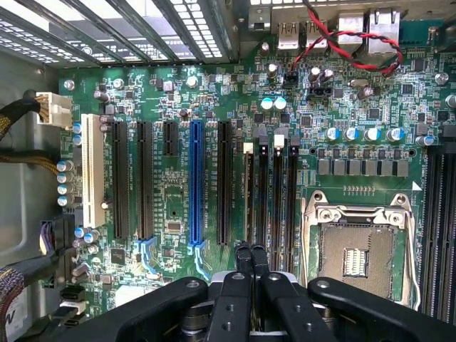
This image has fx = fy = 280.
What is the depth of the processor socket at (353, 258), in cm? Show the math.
True size ≈ 5.0 cm
Edge pixels: (319, 256), (391, 261)
Apparent size = √((391 - 319)² + (261 - 256)²) = 72 px
Distance = focal length · true size / apparent size = 280 · 5.0 / 72 = 19.4 cm
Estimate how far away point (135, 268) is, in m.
0.226
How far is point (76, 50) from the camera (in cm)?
18.6
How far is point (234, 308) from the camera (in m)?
0.084
